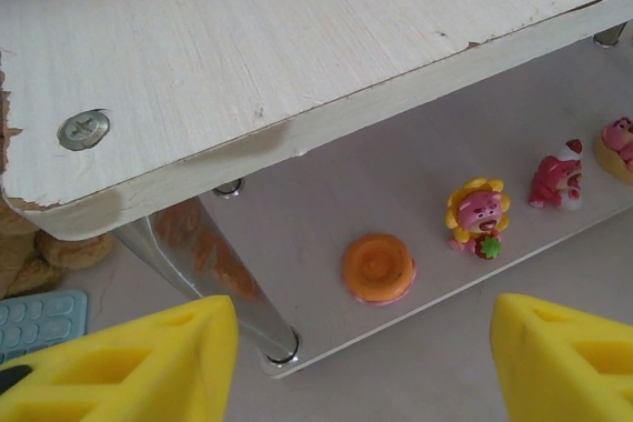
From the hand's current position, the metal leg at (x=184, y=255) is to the left.
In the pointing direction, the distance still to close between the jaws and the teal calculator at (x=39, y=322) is 22.1 centimetres.
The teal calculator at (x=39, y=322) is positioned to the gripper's left.
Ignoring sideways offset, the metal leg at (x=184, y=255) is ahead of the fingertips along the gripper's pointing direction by 6.0 centimetres.
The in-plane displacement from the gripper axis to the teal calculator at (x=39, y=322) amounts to 29.6 centimetres left and 24.1 centimetres down.
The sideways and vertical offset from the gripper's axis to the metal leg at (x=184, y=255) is 6.6 centimetres left and 3.2 centimetres down.
